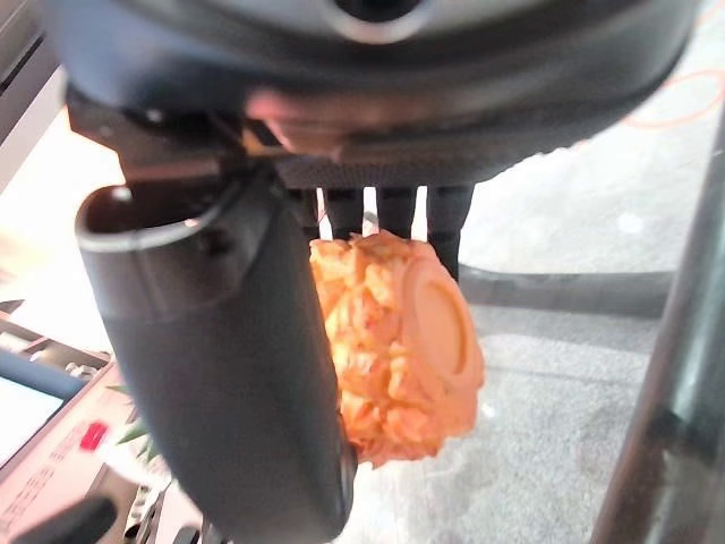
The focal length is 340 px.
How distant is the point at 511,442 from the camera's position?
524 millimetres

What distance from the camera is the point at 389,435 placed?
0.364 feet

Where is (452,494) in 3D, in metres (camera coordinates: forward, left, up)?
(0.561, -0.148, -0.341)

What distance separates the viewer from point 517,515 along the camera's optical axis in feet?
1.531

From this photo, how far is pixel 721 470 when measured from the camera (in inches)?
4.94

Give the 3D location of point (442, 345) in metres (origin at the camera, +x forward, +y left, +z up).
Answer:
(0.117, -0.028, -0.021)

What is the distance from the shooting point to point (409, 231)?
13.3 centimetres

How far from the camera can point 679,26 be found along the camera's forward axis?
0.044 meters

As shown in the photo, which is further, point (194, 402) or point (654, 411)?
point (654, 411)

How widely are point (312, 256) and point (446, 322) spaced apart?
0.177 feet

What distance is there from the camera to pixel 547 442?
0.483 meters

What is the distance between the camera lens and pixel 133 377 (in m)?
0.053

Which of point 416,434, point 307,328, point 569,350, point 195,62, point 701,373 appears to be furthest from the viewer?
point 569,350

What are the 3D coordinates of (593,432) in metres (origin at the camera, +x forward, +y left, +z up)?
(0.444, -0.298, -0.190)

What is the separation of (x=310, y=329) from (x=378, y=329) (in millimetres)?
48

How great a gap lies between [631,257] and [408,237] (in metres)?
0.535

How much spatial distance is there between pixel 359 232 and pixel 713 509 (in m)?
0.165

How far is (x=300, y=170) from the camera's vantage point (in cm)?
6.3

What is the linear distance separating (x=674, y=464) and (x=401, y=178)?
0.168m

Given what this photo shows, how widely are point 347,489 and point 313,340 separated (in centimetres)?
4.7

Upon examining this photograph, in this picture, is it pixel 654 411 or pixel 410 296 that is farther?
pixel 654 411

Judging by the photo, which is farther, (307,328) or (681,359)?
(681,359)

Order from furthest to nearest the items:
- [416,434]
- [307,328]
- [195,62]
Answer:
[416,434], [307,328], [195,62]
